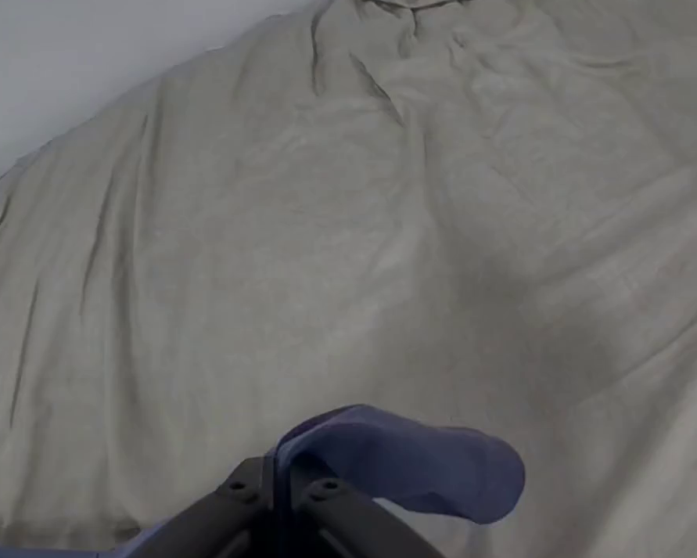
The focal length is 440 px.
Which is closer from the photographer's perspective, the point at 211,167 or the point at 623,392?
the point at 623,392

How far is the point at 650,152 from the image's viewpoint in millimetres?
305

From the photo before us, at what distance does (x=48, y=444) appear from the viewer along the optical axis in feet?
1.05

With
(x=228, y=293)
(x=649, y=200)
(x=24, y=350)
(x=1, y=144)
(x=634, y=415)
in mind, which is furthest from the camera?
(x=1, y=144)

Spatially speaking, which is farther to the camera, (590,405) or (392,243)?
(392,243)

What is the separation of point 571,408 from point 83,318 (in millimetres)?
435

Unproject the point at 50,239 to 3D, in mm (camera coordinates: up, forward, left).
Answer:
(55, 518, 409)

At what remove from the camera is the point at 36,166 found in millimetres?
721

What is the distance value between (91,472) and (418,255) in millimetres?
310

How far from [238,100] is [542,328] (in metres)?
0.48

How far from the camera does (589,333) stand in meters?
0.26

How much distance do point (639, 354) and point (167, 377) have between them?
1.112 feet

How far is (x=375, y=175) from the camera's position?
38.8 centimetres

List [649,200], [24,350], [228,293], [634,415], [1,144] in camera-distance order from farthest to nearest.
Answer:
[1,144] > [24,350] > [228,293] > [649,200] > [634,415]

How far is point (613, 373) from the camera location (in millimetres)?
238

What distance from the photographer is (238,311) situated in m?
0.35

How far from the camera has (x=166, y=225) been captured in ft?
1.45

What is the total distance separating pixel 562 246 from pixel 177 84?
0.66 m

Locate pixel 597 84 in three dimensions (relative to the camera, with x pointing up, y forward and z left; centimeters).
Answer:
(18.3, 36.4, -24.5)

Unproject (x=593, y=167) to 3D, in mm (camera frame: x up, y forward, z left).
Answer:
(86, 318, -198)

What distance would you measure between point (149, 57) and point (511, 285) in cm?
84.1

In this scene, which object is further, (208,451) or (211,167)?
(211,167)

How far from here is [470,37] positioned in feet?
1.55
